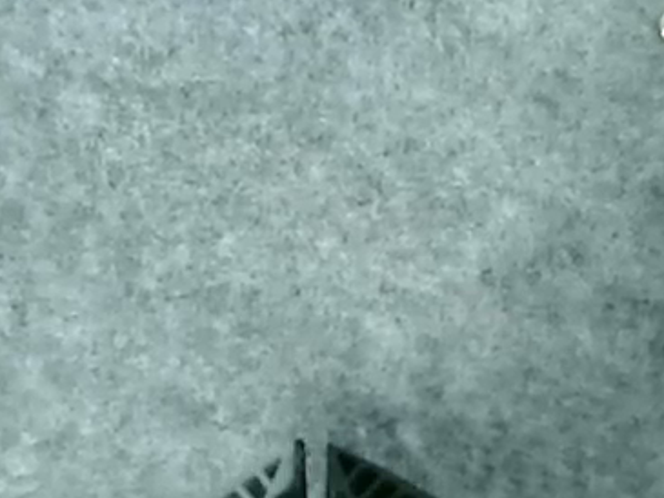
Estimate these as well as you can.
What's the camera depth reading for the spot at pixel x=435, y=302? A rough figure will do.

~14 centimetres

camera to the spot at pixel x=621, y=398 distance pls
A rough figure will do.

~14 centimetres

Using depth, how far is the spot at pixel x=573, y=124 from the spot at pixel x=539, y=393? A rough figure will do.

~5 centimetres

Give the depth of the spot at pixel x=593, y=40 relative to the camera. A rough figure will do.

~14 centimetres

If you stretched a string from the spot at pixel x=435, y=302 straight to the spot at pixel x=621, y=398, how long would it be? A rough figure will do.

~4 centimetres

